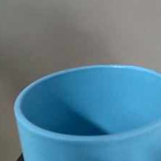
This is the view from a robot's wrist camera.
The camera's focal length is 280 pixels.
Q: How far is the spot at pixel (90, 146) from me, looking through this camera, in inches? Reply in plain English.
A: The spot at pixel (90, 146) sits 4 inches from the camera.
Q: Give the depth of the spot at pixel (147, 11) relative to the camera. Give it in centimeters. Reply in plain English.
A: From the viewpoint of this photo, the spot at pixel (147, 11) is 26 centimeters away.
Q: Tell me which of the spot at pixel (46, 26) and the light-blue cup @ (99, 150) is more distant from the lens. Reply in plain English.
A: Comparing how far the spot at pixel (46, 26) and the light-blue cup @ (99, 150) are from the camera, the farther is the spot at pixel (46, 26).
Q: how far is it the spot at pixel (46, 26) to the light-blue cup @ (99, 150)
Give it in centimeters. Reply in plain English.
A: From the spot at pixel (46, 26) to the light-blue cup @ (99, 150) it is 21 centimeters.
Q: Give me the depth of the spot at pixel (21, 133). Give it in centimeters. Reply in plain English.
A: In this image, the depth of the spot at pixel (21, 133) is roughly 12 centimeters.
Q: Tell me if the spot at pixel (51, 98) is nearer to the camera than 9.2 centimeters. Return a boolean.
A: false
